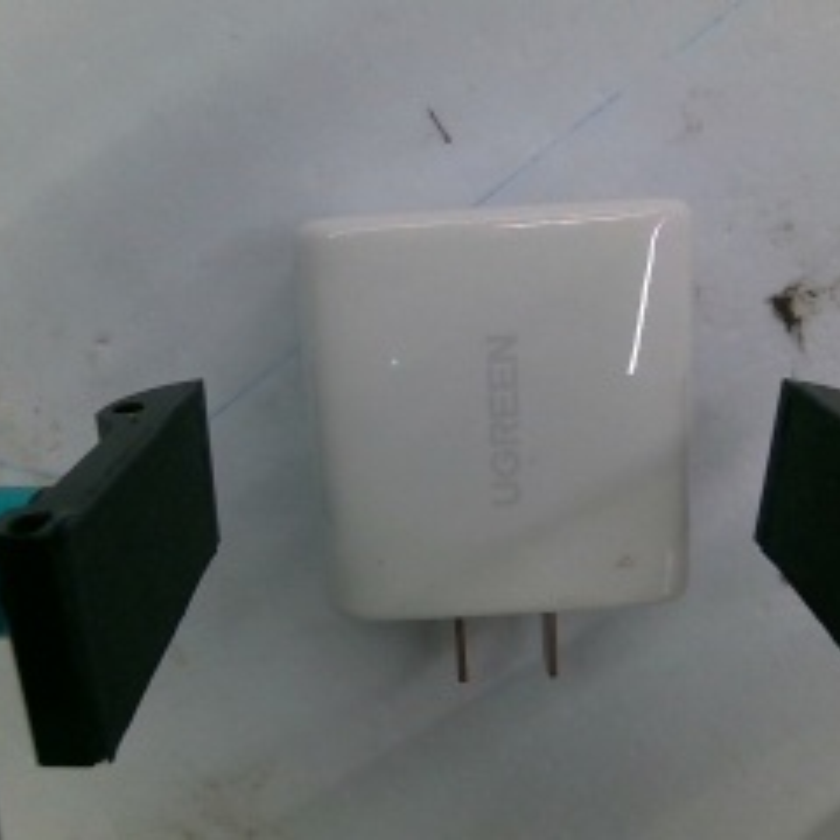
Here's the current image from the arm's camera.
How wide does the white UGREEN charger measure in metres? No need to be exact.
That'd be about 0.04 meters.

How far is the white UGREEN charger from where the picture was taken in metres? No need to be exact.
0.09 meters.

